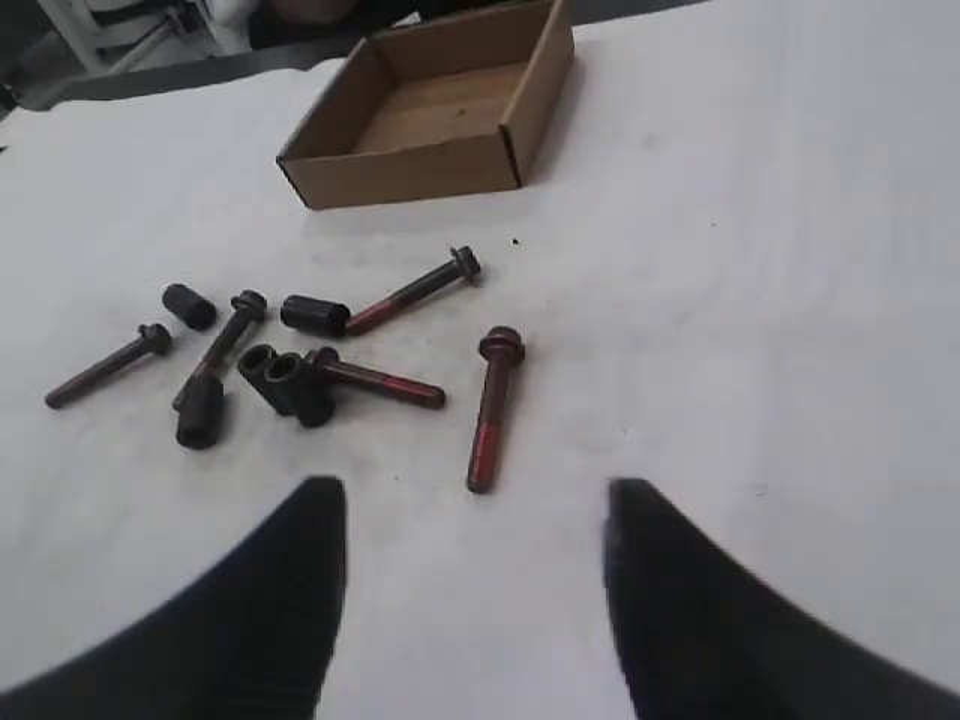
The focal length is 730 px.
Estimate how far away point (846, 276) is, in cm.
29.7
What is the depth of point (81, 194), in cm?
58.0
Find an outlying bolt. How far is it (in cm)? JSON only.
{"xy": [504, 351], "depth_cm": 31.3}
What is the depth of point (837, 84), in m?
0.387
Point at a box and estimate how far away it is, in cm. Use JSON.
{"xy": [438, 108], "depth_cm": 50.4}
